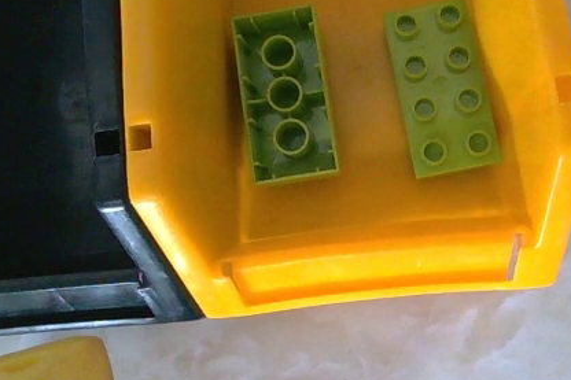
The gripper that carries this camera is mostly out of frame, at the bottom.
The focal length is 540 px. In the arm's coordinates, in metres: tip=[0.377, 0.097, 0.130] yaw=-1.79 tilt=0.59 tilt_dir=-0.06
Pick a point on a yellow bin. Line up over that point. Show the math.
Yellow bin: pixel (375, 273)
Spot straight below the gripper: (390, 300)
Error right in the picture ≈ -0.004 m
Error up in the picture ≈ 0.009 m
Picture right, in the arm's axes = (cos(yaw), sin(yaw)) = (cos(-1.79), sin(-1.79)) = (-0.217, -0.976)
Picture up, in the arm's axes = (-sin(yaw), cos(yaw)) = (0.976, -0.217)
Move = error right · picture right + error up · picture up = -0.004 · (-0.217, -0.976) + 0.009 · (0.976, -0.217) = (0.010, 0.002) m
New position = tip + move = (0.377, 0.097) + (0.010, 0.002) = (0.387, 0.099) m
Distance to move = √(0.010² + 0.002²) = 0.010 m
Lined up before the move (within 0.02 m)? 0.010 < 0.02, so yes
